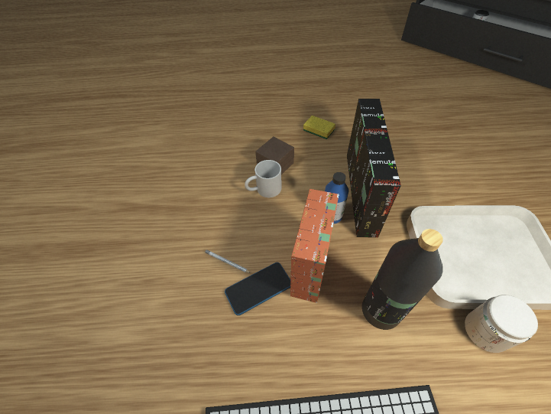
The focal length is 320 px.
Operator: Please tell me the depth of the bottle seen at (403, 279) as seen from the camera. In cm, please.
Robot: 51.5 cm.
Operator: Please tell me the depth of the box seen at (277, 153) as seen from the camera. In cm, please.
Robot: 93.9 cm.
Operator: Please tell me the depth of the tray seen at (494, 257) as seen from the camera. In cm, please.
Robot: 78.9 cm.
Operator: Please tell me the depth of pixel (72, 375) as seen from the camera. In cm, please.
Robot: 65.4 cm.
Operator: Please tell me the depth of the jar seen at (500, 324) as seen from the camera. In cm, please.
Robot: 59.5 cm.
